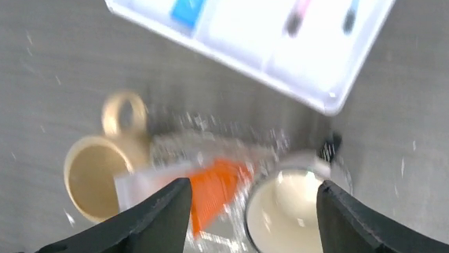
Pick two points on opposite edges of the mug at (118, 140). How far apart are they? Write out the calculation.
Actual size ≈ 12.8 cm
Edge pixels: (77, 208), (142, 102)
Apparent size = sqrt((142 - 77)^2 + (208 - 102)^2) = 124 px
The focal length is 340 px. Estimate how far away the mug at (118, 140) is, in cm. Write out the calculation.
Distance from the camera = focal length * actual size / apparent size = 340 * 12.8 / 124 = 35.1 cm
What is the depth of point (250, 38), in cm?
36.0
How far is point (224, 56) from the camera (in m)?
0.336
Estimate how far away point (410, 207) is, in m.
0.349
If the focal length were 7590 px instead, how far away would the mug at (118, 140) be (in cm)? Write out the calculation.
Distance from the camera = focal length * actual size / apparent size = 7590 * 12.8 / 124 = 783.5 cm
